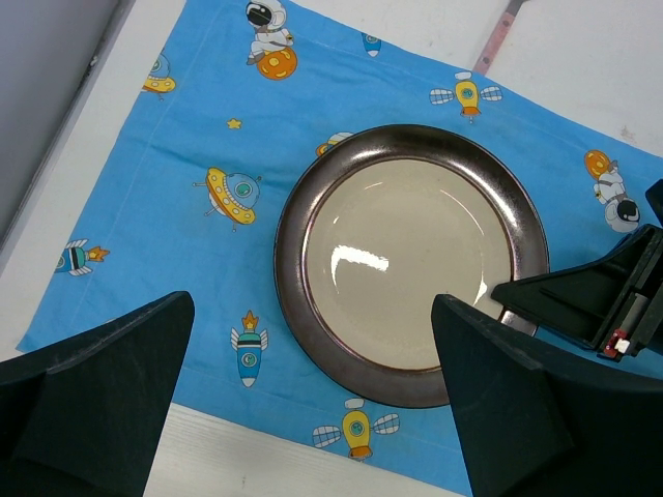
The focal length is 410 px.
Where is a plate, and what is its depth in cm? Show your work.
Location: (406, 214)
Edges: (301, 345), (512, 176)
Span in pixels = √((512 - 301)² + (345 - 176)²) = 270 px
True span ≈ 22.1 cm
Depth = focal length × true span / span in pixels = 410 × 22.1 / 270 = 33.6 cm
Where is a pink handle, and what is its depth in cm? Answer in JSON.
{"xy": [500, 31], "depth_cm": 39.4}
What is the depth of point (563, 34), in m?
0.403
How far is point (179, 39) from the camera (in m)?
0.351
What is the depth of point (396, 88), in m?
0.366
